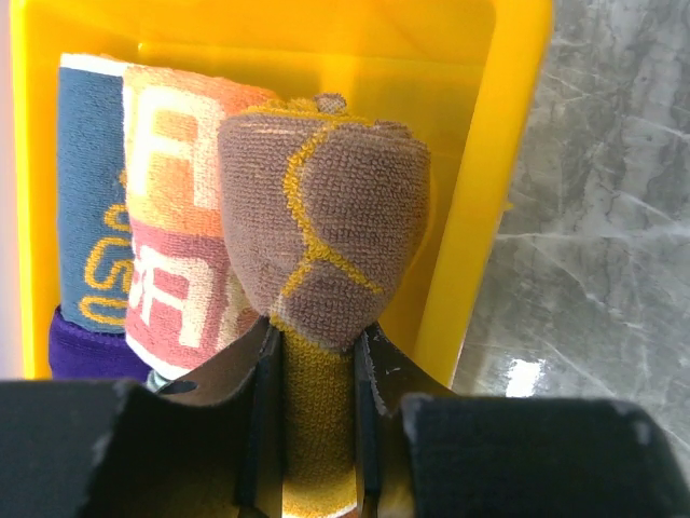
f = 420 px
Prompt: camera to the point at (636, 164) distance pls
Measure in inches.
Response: approximately 5.4 inches

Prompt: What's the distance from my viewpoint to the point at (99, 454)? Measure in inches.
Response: approximately 1.4 inches

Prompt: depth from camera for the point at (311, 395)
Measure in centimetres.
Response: approximately 11.0 centimetres

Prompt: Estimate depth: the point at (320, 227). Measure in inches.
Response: approximately 4.1 inches

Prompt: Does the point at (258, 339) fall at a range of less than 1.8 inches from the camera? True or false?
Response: false

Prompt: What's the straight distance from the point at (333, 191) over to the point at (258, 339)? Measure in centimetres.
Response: approximately 4.1 centimetres

